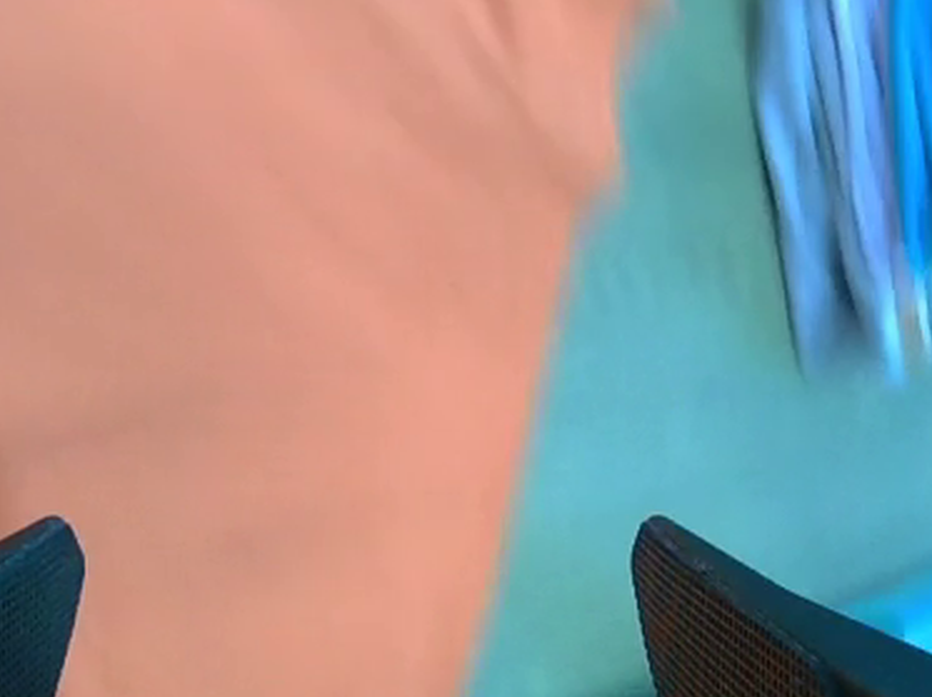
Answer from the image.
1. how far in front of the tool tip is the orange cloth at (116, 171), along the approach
0.172 meters
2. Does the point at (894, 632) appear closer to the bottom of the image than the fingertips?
Yes
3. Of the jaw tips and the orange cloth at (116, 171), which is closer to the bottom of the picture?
The jaw tips
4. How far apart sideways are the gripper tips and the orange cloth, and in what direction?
Left 0.079 meters
